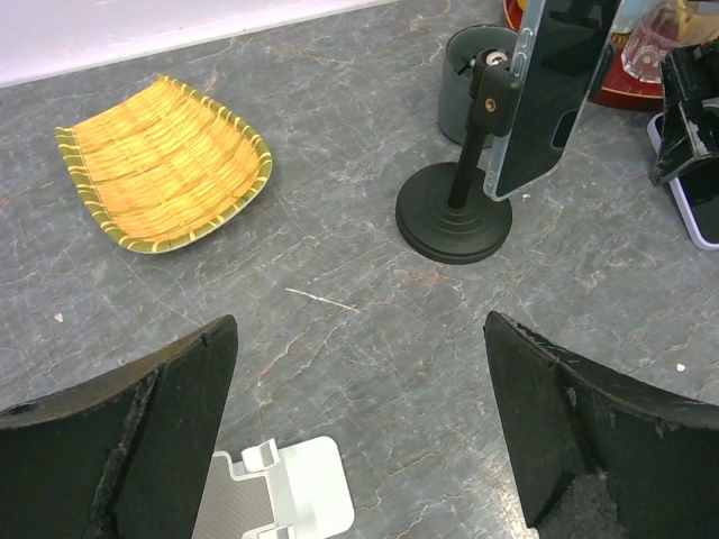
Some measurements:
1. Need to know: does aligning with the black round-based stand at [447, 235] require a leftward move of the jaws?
No.
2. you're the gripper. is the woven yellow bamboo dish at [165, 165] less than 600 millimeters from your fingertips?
Yes.
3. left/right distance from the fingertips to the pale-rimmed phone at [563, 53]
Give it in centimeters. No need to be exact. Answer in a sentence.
The lateral move that lines the hand up with the pale-rimmed phone at [563, 53] is 11 centimeters right.
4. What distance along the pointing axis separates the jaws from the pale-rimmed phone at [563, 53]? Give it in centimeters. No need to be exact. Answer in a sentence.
Ignoring sideways offset, the pale-rimmed phone at [563, 53] is ahead of the fingertips along the tool axis by 17 centimeters.
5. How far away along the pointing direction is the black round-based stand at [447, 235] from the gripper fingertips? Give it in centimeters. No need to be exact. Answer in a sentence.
The black round-based stand at [447, 235] lies ahead of the gripper tips, along the gripper axis, by 20 centimeters.
